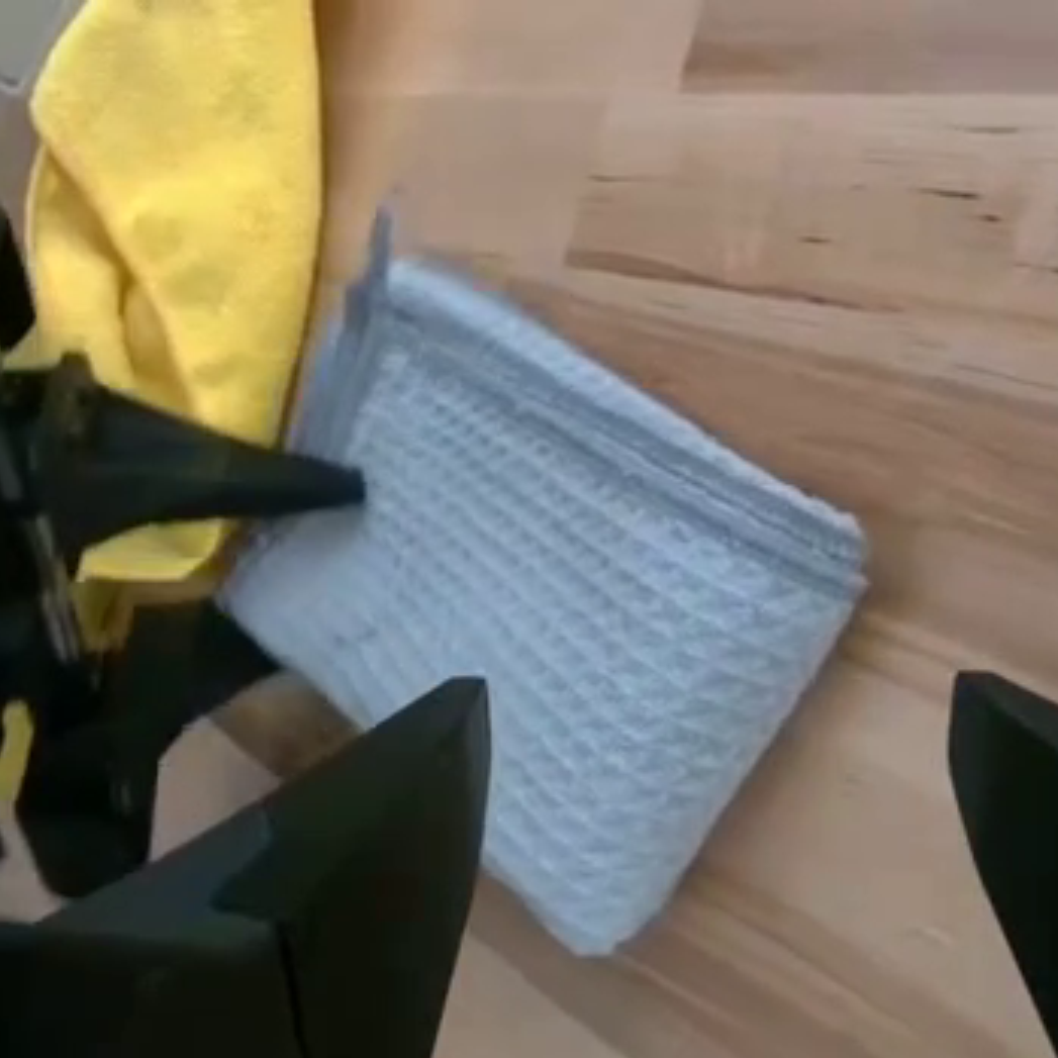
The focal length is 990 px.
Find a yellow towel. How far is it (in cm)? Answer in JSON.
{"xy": [177, 110], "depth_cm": 32.6}
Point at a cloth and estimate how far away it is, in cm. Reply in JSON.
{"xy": [574, 559], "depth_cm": 24.2}
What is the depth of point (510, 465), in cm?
26.1
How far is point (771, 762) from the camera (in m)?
0.213
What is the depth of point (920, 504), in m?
0.198
